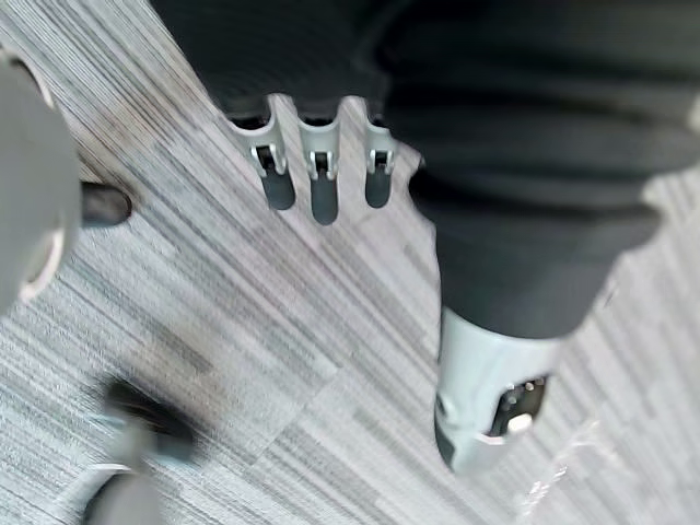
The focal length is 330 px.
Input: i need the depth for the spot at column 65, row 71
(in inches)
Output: Close to 17.7 inches.
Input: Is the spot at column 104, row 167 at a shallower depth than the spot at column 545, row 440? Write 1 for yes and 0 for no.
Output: 1
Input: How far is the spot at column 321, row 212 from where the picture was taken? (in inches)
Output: Close to 9.7 inches.
